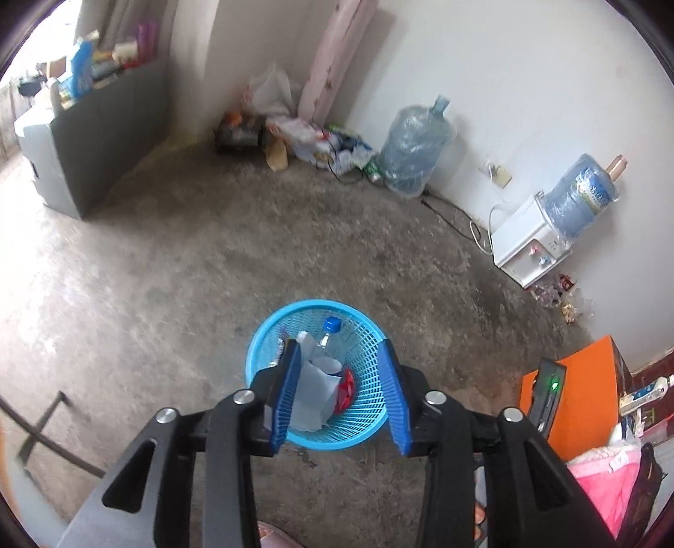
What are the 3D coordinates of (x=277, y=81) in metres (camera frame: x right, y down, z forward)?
(-0.265, -0.879, 0.952)

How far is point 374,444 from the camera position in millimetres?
534

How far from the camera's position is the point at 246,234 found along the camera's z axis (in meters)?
0.742

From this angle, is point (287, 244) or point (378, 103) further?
point (378, 103)

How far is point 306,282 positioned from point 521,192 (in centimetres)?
117.9

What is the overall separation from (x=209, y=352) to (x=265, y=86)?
1.093 metres

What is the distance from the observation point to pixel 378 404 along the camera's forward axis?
40.7 cm

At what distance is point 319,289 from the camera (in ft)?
2.375

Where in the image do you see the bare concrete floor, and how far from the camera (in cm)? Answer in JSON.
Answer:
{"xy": [207, 263], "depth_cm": 65.1}

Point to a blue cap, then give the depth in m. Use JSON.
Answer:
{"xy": [331, 329], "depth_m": 0.456}

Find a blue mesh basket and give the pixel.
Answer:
[361, 430]

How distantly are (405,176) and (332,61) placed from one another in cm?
61.8

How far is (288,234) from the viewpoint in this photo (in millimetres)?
795

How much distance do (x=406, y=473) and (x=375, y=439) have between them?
13.4 centimetres

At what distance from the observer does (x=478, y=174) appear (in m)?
1.141

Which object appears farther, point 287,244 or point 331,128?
point 331,128

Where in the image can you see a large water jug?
(415, 147)

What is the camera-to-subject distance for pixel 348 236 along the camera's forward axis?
2.873ft

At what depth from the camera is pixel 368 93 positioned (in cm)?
108.0

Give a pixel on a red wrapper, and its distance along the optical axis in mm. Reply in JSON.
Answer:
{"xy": [346, 391], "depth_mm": 475}

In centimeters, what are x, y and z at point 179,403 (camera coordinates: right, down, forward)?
(-34.0, 27.2, 44.4)

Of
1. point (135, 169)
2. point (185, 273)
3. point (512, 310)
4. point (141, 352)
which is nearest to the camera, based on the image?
point (141, 352)
